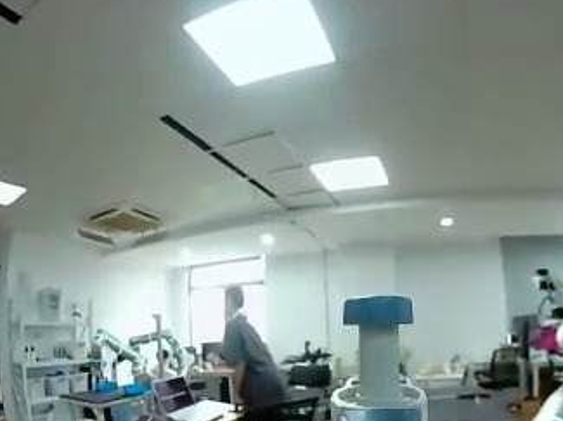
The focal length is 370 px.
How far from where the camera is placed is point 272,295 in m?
5.46

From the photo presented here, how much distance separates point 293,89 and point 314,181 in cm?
141.1

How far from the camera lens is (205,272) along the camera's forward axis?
6.07 meters

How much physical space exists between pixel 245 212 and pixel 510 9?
135.57 inches

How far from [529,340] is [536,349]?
16.0cm

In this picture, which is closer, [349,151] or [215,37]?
[215,37]

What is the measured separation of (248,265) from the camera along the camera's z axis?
5.79m

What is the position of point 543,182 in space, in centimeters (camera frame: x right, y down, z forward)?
(256.1, -43.8, 306.0)

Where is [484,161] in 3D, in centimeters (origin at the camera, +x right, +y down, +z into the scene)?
(171.2, -50.9, 287.5)

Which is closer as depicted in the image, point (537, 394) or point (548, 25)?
point (548, 25)

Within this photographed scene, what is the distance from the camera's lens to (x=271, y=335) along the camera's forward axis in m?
5.27

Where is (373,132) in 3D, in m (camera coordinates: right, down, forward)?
(0.642, -0.594, 2.641)

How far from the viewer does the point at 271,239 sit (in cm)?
501.2

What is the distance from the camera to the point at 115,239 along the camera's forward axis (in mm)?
4663

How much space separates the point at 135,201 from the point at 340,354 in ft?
11.07

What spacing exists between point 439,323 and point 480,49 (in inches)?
155.23

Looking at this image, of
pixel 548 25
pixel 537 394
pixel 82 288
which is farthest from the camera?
pixel 82 288

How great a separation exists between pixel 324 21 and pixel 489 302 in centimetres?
440.1

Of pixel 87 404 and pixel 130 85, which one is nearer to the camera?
pixel 130 85

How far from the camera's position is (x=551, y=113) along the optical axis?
79.65 inches

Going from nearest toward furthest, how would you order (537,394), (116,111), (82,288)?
1. (116,111)
2. (537,394)
3. (82,288)

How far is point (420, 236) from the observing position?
4839 millimetres

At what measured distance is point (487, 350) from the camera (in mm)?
4156
